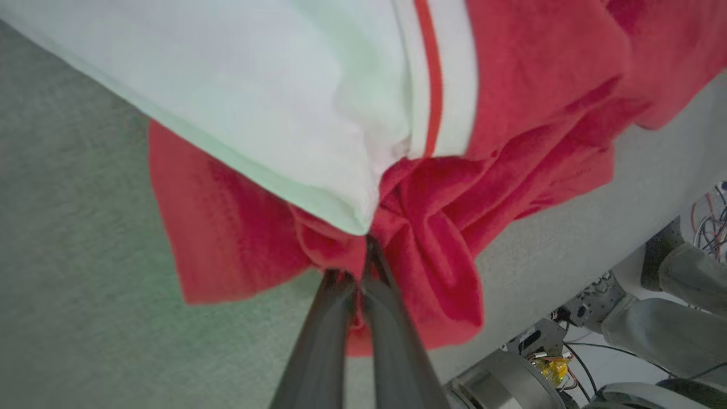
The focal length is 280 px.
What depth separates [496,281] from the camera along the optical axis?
165 millimetres

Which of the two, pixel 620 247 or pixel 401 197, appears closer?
pixel 401 197

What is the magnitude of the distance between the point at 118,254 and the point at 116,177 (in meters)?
0.03

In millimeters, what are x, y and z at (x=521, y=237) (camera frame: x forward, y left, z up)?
(162, -93, -24)

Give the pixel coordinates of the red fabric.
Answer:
[431, 245]

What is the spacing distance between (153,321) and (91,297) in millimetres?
23

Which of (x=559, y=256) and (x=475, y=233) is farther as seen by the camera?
(x=559, y=256)

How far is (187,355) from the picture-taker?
115 mm

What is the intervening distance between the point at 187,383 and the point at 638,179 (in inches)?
11.40

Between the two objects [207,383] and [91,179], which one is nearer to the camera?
[91,179]

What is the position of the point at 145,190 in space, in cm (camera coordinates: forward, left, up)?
(9.5, 7.5, 0.2)

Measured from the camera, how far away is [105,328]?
0.10m

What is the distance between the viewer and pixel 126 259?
0.324ft

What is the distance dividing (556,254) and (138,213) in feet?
0.73

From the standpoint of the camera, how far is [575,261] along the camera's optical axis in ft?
0.61

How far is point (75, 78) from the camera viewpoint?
3.23 inches

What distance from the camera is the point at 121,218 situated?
9.5 cm
